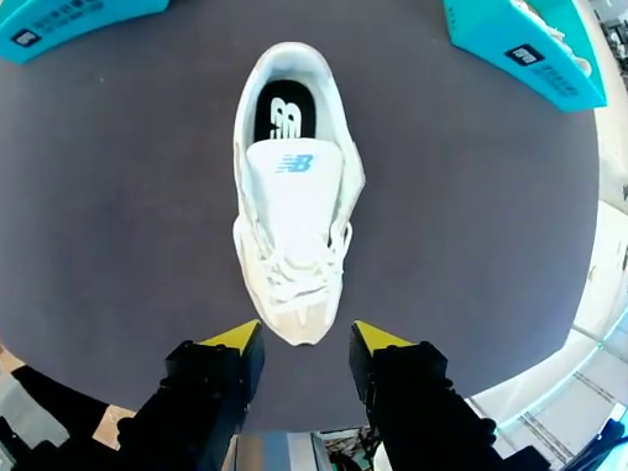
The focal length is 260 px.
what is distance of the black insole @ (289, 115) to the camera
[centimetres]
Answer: The black insole @ (289, 115) sits about 22.6cm away.
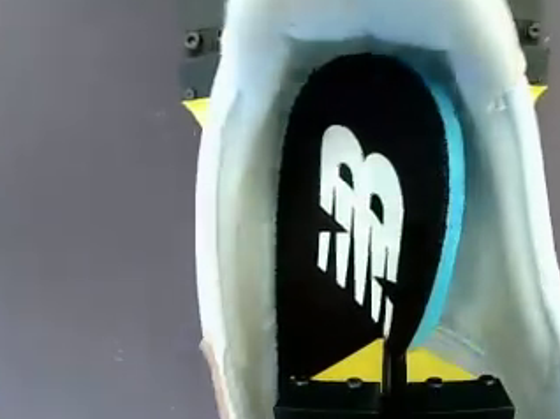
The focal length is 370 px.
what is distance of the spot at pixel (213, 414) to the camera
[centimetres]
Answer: The spot at pixel (213, 414) sits about 18.2cm away.
